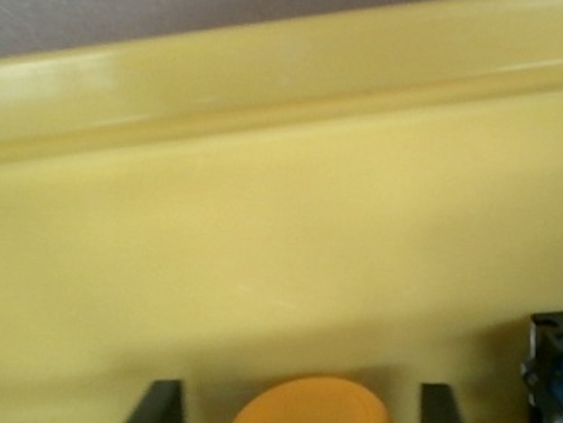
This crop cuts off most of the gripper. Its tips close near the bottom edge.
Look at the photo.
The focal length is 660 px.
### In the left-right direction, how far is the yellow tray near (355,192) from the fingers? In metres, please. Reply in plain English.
For the fingers to line up with the yellow tray near (355,192), the hand should shift 0.012 m right.

